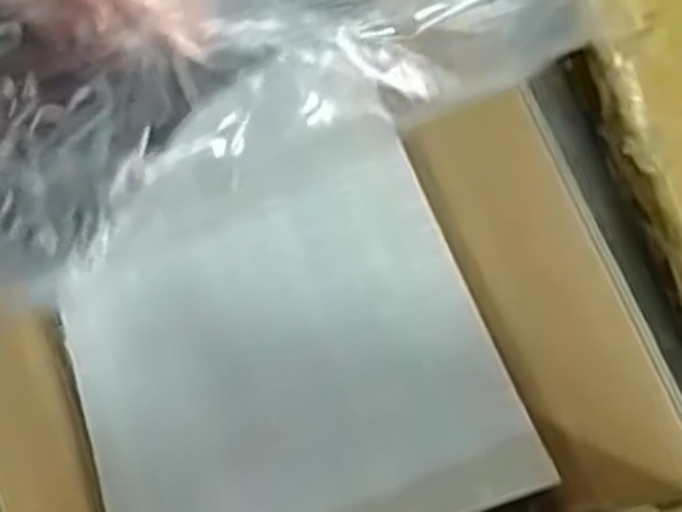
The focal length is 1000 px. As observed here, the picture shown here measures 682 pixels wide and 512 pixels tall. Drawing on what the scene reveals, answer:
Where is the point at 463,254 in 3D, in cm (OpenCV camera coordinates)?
(7.9, -0.1, 64.7)

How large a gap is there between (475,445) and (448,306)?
0.099 metres

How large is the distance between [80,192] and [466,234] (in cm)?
30.3

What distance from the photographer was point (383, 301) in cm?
68.7

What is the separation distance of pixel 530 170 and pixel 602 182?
0.158m

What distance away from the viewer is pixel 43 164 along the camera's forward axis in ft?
1.302

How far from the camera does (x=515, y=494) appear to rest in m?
0.621

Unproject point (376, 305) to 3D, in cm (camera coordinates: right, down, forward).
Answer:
(2.4, 3.4, 68.7)

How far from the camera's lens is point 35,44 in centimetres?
41.0

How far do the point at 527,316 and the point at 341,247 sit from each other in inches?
5.69

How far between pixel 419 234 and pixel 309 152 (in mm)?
97

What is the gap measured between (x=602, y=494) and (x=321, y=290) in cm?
22.7

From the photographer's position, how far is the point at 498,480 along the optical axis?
0.622 meters

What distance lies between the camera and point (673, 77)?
2.220 feet

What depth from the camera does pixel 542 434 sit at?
2.042 ft

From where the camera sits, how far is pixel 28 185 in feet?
1.310

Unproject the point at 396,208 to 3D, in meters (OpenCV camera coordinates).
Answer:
(0.039, -0.033, 0.702)

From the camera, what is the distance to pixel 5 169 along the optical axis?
1.310ft
